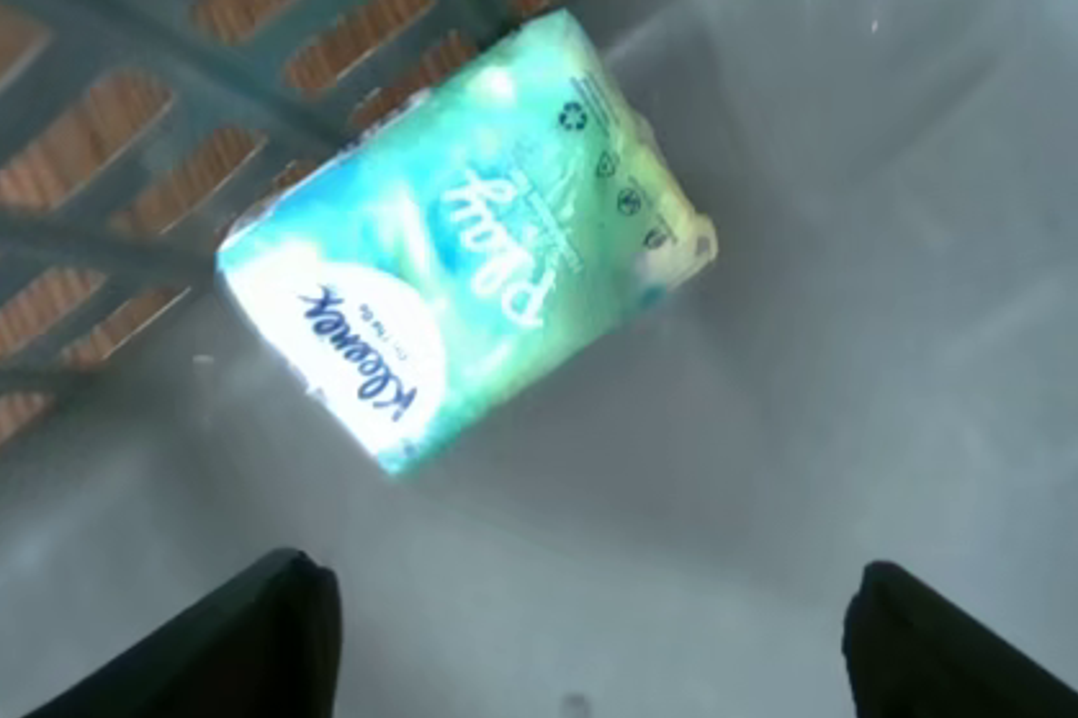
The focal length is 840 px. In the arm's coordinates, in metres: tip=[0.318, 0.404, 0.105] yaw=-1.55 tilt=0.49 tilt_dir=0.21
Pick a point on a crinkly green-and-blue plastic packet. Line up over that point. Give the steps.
Crinkly green-and-blue plastic packet: pixel (495, 230)
Spot straight below the gripper: (618, 475)
Offset right in the picture ≈ -0.019 m
Offset up in the picture ≈ 0.047 m
Picture right, in the arm's axes = (cos(yaw), sin(yaw)) = (cos(-1.55), sin(-1.55)) = (0.021, -1.000)
Picture up, in the arm's axes = (-sin(yaw), cos(yaw)) = (1.000, 0.021)
Move = offset right · picture right + offset up · picture up = -0.019 · (0.021, -1.000) + 0.047 · (1.000, 0.021) = (0.047, 0.020) m
New position = tip + move = (0.318, 0.404) + (0.047, 0.020) = (0.365, 0.424) m
Length of the move = √(0.047² + 0.020²) = 0.051 m
Lined up already (within 0.02 m)? 0.051 ≥ 0.02, so no
